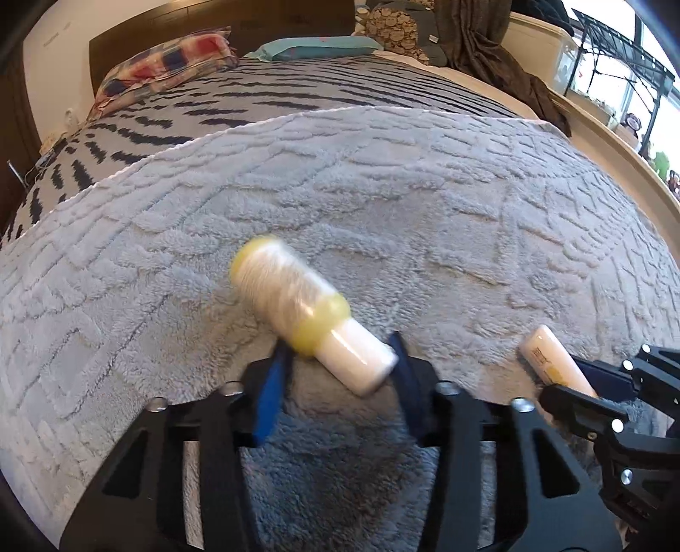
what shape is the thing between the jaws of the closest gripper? it's roughly a cylinder, like a little bottle.
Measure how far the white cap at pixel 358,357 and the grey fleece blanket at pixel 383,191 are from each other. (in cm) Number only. 13.0
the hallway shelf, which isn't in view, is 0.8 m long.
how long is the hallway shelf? the hallway shelf is 0.8 m long.
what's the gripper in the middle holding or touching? looks like a small bottle
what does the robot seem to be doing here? handling a bottle over a bed
